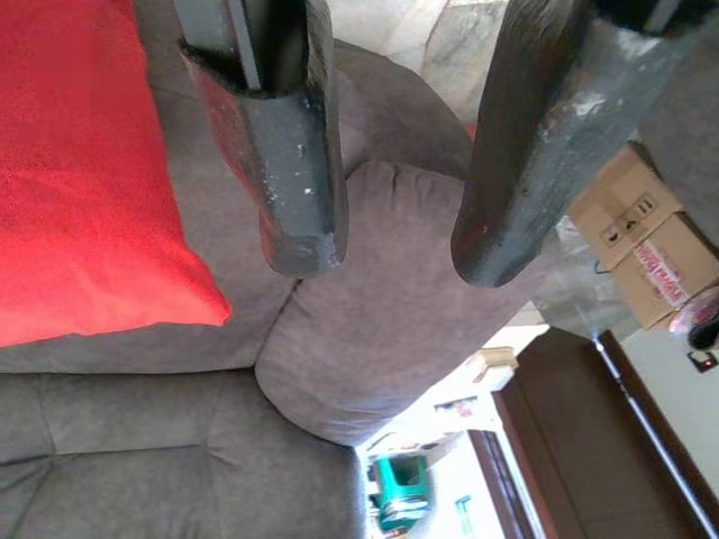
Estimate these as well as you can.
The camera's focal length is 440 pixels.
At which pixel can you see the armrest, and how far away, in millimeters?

column 393, row 327, 547 mm

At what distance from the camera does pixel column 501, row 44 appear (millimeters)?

80 mm

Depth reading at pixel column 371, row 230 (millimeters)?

476 mm

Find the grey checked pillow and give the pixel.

Not in view

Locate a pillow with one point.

column 90, row 191

